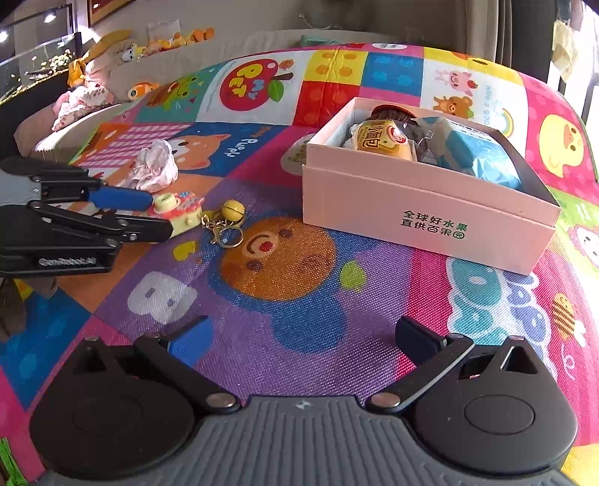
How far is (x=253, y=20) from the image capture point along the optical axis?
3.326ft

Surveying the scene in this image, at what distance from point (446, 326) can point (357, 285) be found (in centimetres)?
6.4

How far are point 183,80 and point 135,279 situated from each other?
0.541m

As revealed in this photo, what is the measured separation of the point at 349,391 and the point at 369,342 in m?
0.032

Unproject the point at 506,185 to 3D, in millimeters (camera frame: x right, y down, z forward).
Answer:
(164, -54, 176)

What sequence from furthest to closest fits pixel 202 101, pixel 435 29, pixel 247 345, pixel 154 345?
pixel 435 29 > pixel 202 101 > pixel 247 345 > pixel 154 345

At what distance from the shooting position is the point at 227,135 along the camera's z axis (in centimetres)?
39.3

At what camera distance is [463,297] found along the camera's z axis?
0.546 feet

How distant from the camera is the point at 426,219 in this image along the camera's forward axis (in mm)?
182

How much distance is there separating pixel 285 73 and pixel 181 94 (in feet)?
0.773

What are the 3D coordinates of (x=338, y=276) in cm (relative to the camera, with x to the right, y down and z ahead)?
(2.4, 1.6, 18.3)

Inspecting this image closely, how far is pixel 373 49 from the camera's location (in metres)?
0.401

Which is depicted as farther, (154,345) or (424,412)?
(154,345)

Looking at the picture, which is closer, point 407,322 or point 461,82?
point 407,322

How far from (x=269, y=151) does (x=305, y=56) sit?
0.824ft

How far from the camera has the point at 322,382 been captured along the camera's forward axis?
130 mm

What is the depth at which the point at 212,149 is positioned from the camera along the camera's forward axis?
35.3cm

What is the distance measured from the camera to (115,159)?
0.373 metres

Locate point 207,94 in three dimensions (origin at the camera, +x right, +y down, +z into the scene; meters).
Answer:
(-0.187, -0.311, 0.463)

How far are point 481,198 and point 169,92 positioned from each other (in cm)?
62.6

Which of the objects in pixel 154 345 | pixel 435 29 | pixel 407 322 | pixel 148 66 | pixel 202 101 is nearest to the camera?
pixel 154 345

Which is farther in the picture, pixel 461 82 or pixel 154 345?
pixel 461 82

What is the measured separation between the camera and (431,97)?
0.361 meters
